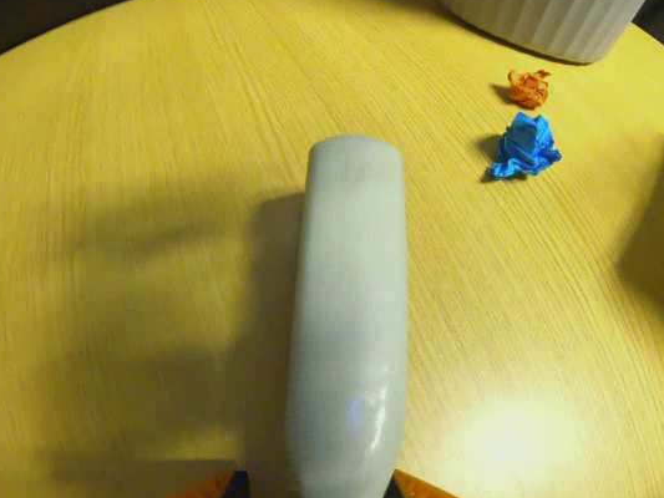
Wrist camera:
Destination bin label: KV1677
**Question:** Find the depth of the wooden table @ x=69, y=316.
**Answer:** It's about 15.5 cm away.

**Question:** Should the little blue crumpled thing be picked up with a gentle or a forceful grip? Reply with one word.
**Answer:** Gentle

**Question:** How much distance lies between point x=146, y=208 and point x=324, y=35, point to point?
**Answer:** About 20.7 cm.

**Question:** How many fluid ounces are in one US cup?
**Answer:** 8 fluid ounces

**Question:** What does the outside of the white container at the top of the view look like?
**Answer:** It has vertical ridges running down its side.

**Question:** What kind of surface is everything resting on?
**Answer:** Everything is resting on a light, yellowish wood-look tabletop with a curved edge.

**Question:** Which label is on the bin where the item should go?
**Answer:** The item should go in the bin labelled KV1677.

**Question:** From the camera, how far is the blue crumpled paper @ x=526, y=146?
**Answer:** I'd estimate 18.7 cm.

